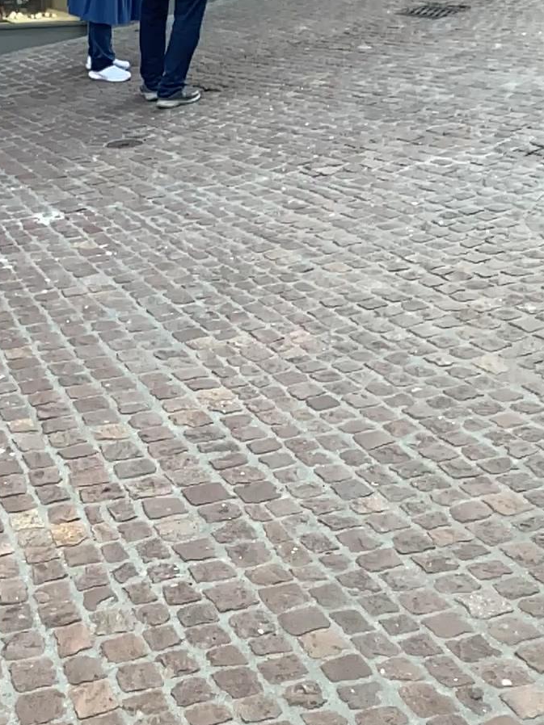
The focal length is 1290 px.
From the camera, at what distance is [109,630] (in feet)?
8.43

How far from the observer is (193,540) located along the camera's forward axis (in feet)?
9.57

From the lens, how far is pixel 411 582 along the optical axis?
9.02 feet

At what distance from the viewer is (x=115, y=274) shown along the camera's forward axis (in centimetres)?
474

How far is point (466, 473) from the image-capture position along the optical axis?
10.6 ft

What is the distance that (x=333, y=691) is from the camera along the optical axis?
7.80 feet

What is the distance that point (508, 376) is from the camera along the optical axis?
3.81 m

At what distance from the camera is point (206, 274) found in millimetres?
4708

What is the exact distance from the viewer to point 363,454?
10.9 ft
